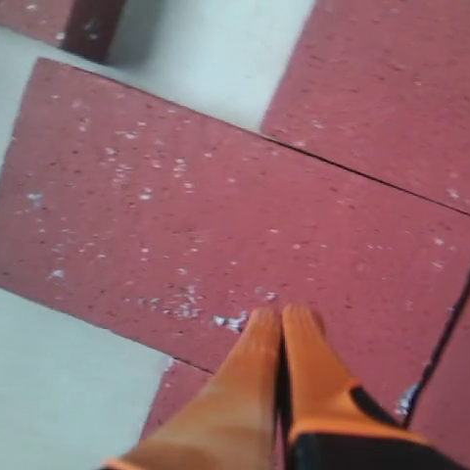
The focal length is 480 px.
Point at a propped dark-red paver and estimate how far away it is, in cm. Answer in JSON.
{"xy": [149, 219], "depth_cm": 24.5}
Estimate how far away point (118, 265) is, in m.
0.249
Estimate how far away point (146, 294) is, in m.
0.249
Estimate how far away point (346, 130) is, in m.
0.228
